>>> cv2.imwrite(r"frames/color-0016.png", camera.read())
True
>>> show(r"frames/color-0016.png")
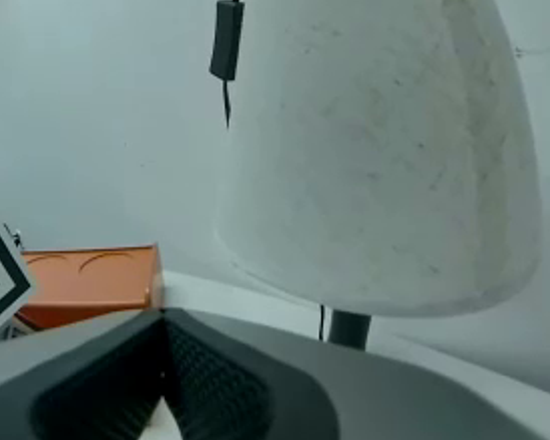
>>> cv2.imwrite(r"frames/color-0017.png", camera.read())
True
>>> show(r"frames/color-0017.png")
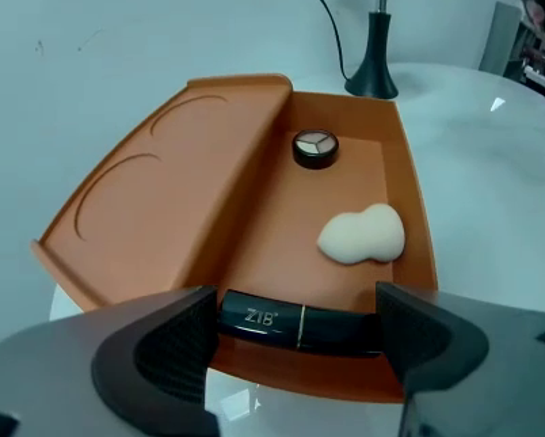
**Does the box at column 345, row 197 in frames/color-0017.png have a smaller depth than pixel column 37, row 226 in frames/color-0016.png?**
Yes

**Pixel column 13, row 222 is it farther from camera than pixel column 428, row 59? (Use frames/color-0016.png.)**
Yes

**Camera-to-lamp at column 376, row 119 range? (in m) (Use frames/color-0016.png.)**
0.117 metres

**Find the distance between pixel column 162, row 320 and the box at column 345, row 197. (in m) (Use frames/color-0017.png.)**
0.166 metres

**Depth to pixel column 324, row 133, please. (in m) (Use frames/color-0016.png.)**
0.126 metres

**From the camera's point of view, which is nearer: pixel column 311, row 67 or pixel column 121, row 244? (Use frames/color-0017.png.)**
Pixel column 121, row 244

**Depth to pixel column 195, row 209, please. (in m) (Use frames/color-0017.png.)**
0.121 metres

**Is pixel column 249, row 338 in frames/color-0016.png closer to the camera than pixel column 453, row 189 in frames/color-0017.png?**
Yes

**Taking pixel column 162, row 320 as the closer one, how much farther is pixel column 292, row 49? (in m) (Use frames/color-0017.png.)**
0.257 metres

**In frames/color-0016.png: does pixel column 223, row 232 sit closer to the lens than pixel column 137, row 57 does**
Yes

